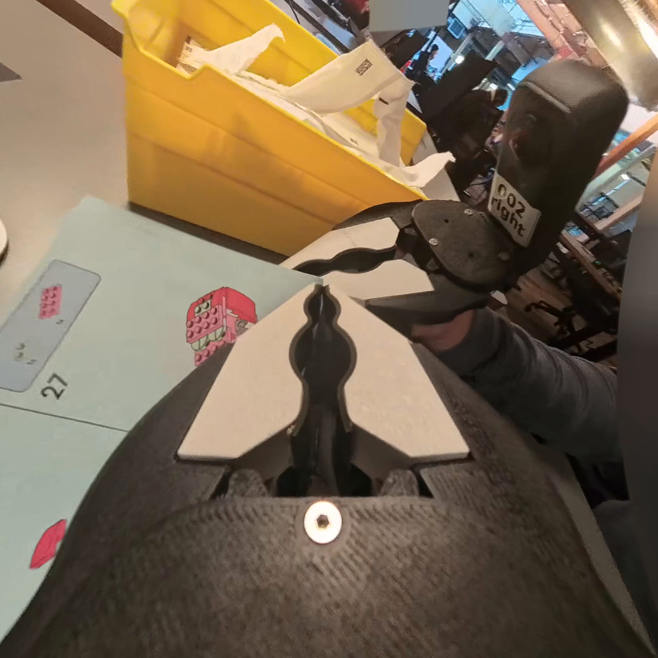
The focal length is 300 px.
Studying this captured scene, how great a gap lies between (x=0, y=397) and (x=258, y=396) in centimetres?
10.9

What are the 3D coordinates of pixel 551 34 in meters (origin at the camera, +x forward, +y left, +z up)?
(4.641, -3.540, 4.704)

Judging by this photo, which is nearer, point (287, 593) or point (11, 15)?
point (287, 593)

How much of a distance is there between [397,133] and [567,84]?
7.91 inches

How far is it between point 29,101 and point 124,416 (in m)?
0.228

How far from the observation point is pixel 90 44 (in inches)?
10.53

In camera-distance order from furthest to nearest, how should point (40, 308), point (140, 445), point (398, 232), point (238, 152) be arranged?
point (398, 232) → point (238, 152) → point (40, 308) → point (140, 445)

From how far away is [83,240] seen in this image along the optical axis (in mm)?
161

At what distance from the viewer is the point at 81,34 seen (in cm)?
26.7

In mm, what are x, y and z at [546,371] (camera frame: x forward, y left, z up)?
(263, -188, -36)

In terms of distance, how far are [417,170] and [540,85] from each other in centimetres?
18.1

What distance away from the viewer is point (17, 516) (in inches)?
3.90

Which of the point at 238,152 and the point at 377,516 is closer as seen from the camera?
the point at 377,516

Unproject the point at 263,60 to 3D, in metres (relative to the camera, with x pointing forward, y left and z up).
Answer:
(0.283, 0.064, 0.263)

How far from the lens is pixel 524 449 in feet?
0.220

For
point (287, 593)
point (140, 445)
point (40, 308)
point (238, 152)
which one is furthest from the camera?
point (238, 152)

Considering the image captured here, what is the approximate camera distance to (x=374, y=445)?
0.069m

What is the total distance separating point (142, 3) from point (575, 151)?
0.680 feet

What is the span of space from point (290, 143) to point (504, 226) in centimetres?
13.9

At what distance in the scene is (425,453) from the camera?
0.217 ft

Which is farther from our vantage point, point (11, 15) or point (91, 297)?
point (11, 15)

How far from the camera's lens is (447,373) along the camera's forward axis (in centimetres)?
8.6

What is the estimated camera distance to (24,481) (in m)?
0.104
